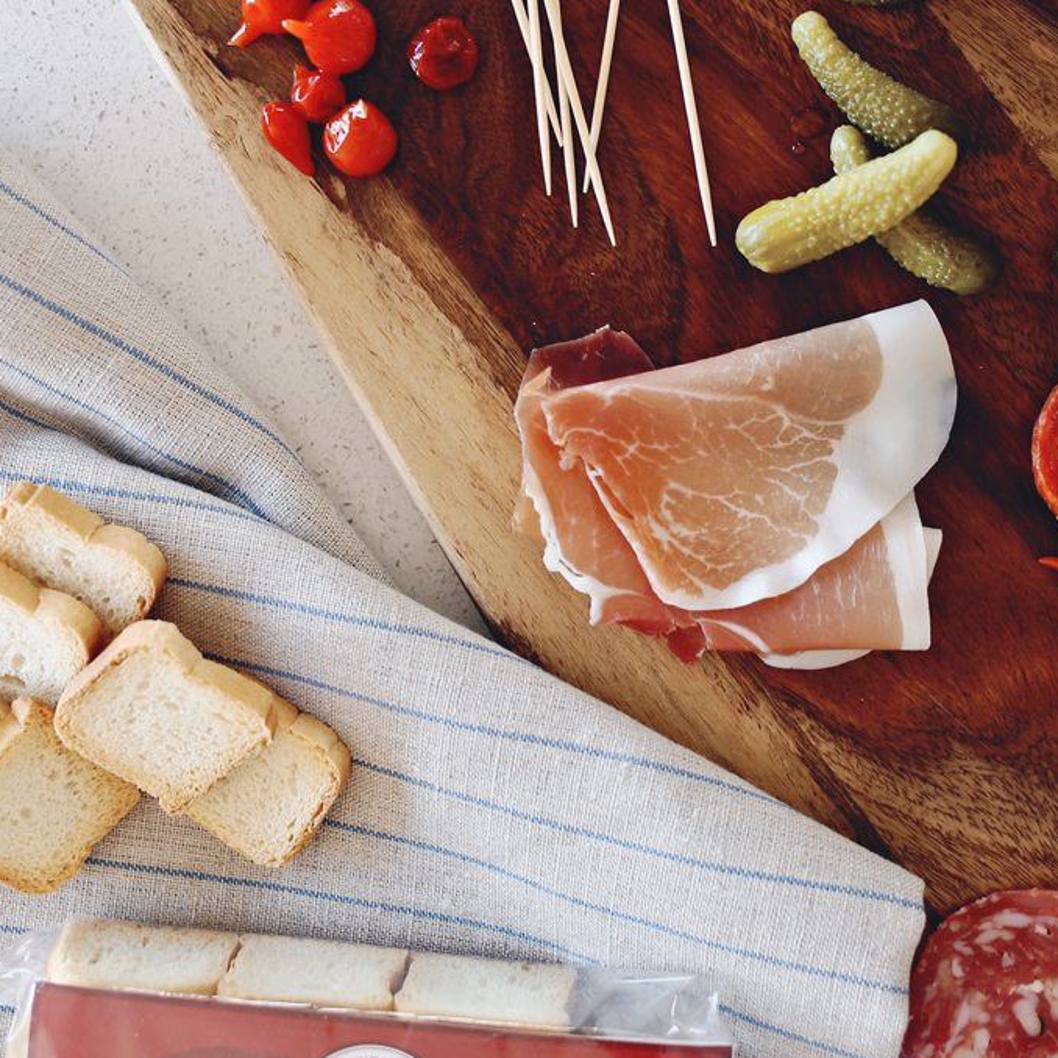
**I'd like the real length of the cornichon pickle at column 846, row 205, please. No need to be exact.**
Roughly 46 mm at its longest.

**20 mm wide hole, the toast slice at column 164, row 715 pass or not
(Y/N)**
N

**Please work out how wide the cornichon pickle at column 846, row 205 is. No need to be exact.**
I'd put it at 14 mm.

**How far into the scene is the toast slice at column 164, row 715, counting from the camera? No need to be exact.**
Roughly 387 mm.

